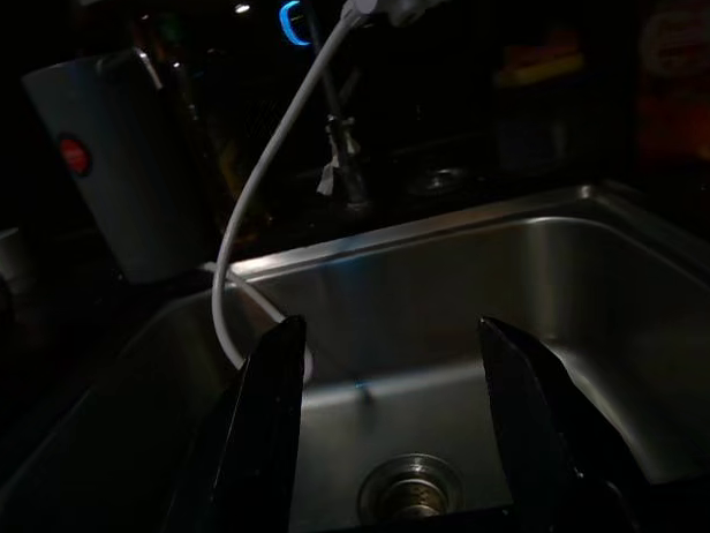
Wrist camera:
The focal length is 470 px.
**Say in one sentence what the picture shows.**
The picture shows a dark view of a stainless steel sink with a white hose or cable hanging into it and two black gripper fingers in the foreground.

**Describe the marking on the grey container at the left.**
A red rounded mark

**Quick one: depth of the surface at x=438, y=468?**
It's roughly 48.6 cm from the lens.

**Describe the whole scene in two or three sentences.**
A metal sink sits in a dimly lit room, with a round drain at its bottom and a white hose or cable looping down into it. Two dark gripper fingers reach in from the lower edge, and a grey container with a red mark stands behind the sink on the left. The background is mostly dark, apart from a glowing blue curve near the top.

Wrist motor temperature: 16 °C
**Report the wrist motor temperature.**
16 °C

